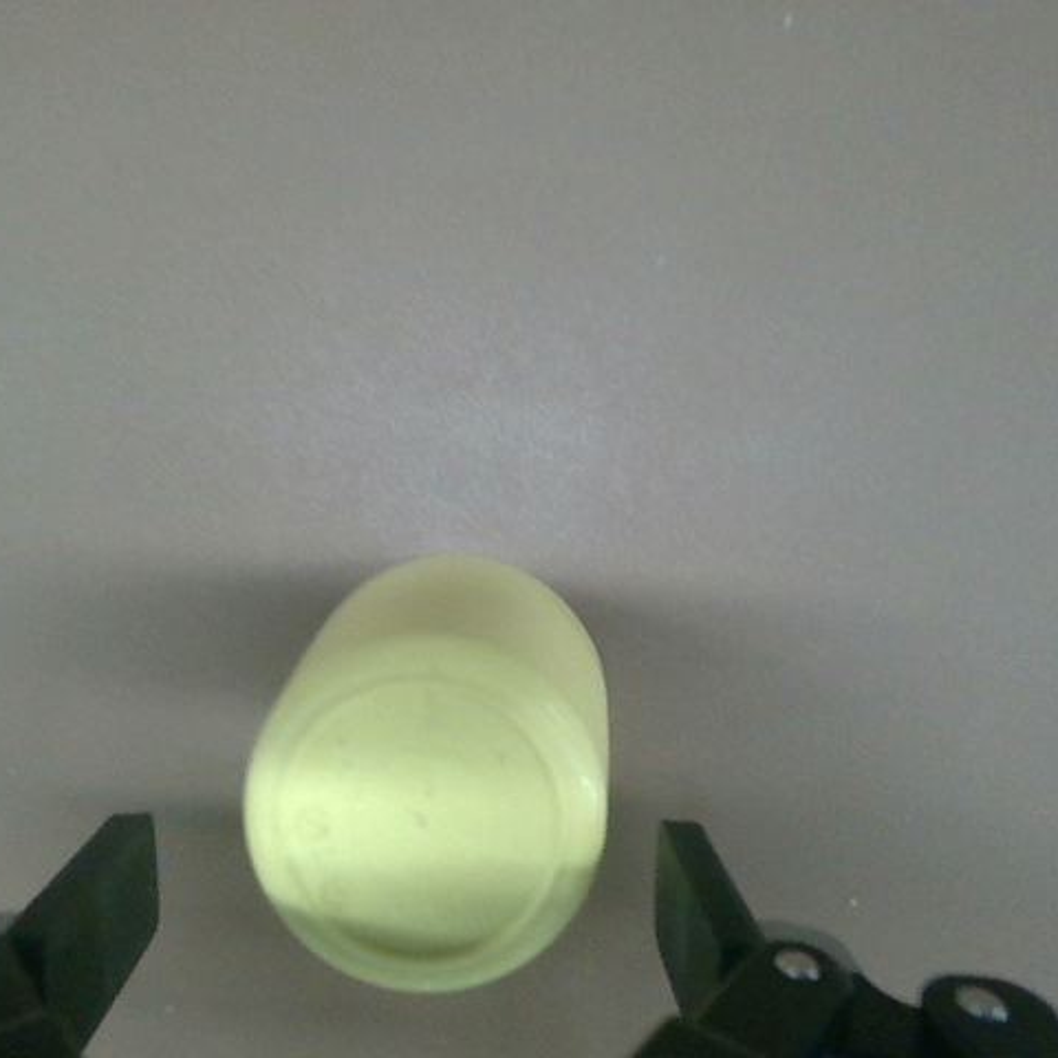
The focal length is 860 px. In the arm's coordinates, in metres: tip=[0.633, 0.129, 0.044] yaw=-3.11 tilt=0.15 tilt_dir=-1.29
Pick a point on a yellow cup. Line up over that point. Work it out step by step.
Yellow cup: at (428, 781)
Going straight down, the gripper lands at: (414, 842)
Offset right in the picture ≈ 0.006 m
Offset up in the picture ≈ 0.021 m
Picture right, in the arm's axes = (cos(yaw), sin(yaw)) = (cos(-3.11), sin(-3.11)) = (-1.000, -0.032)
Picture up, in the arm's axes = (-sin(yaw), cos(yaw)) = (0.032, -1.000)
Move = offset right · picture right + offset up · picture up = 0.006 · (-1.000, -0.032) + 0.021 · (0.032, -1.000) = (-0.005, -0.021) m
Target = tip + move = (0.633, 0.129) + (-0.005, -0.021) = (0.628, 0.108) m
Distance to move = √((-0.005)² + (-0.021)²) = 0.022 m
Lined up to begin with (within 0.02 m)? 0.022 ≥ 0.02, so no
